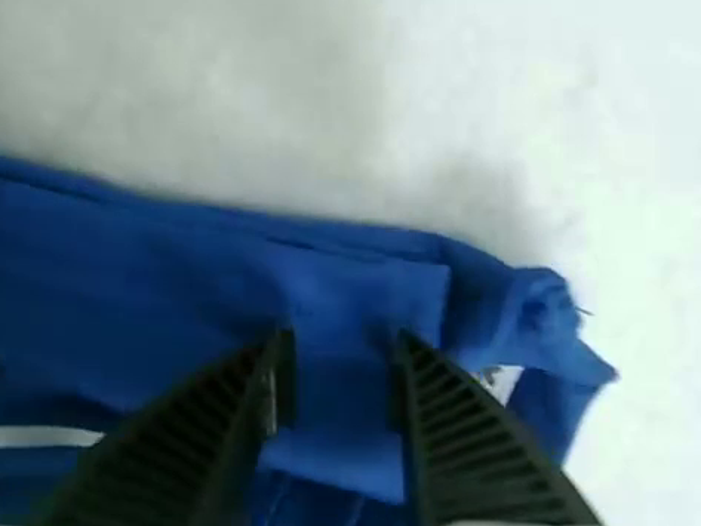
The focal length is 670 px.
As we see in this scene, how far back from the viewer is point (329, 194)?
0.133m

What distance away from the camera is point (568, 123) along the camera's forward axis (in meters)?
0.125

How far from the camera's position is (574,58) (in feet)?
0.388

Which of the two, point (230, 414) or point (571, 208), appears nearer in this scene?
point (230, 414)

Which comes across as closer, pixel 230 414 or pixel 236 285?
pixel 230 414

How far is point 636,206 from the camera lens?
13.5 centimetres

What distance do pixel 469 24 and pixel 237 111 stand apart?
0.044 metres

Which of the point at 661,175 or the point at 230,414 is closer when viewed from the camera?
the point at 230,414

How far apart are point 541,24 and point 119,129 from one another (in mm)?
79

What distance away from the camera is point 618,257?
0.463 ft

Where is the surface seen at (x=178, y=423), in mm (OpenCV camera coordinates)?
(-27, 25, 103)

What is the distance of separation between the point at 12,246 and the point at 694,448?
0.166 meters

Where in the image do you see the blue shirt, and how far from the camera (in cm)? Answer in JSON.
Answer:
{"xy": [135, 282], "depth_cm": 13.3}

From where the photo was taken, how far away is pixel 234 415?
4.19 inches

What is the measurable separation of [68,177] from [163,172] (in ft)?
0.058

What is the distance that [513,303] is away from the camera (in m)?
0.129

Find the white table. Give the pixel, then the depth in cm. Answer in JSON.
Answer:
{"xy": [286, 31], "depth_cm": 11.6}

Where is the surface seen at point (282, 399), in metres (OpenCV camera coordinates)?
(-0.013, 0.026, 0.127)

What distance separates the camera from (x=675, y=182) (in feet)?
0.432
